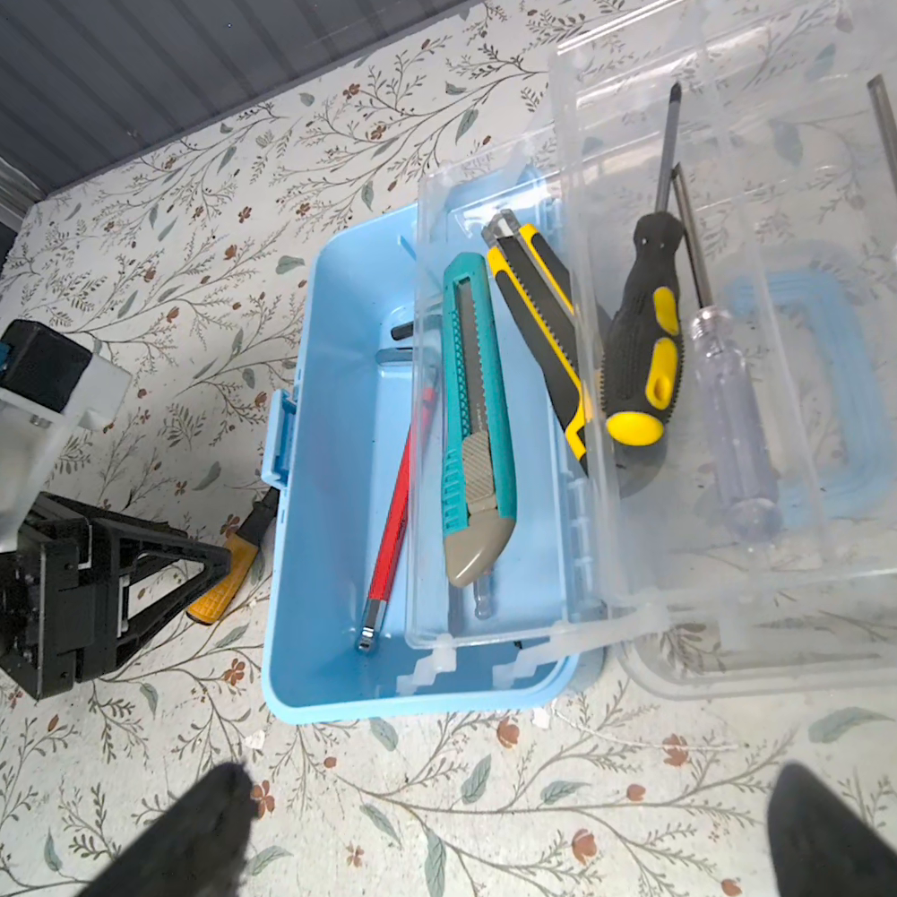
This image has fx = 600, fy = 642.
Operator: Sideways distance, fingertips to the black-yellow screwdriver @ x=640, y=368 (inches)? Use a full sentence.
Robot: The off-center distance of the black-yellow screwdriver @ x=640, y=368 from the gripper centerline is 1.7 inches right.
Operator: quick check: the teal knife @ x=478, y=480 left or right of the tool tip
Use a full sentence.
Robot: With respect to the fingers, the teal knife @ x=478, y=480 is located on the left.
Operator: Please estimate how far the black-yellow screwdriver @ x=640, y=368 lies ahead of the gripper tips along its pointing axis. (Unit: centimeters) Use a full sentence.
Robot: Looking down the gripper's axis, the fingertips are behind the black-yellow screwdriver @ x=640, y=368 by 12.0 centimeters.
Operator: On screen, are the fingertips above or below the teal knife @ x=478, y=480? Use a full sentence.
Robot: In the shot, the fingertips are below the teal knife @ x=478, y=480.
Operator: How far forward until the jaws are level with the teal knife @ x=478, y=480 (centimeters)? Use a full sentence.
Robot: Along where the gripper points, the separation between its tips and the teal knife @ x=478, y=480 is 15.9 centimeters.
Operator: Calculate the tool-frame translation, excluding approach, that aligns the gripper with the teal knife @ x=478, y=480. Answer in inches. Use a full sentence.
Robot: In the gripper's frame, pointing the fingers straight at the teal knife @ x=478, y=480 calls for a shift of 0.4 inches left and 1.4 inches down.
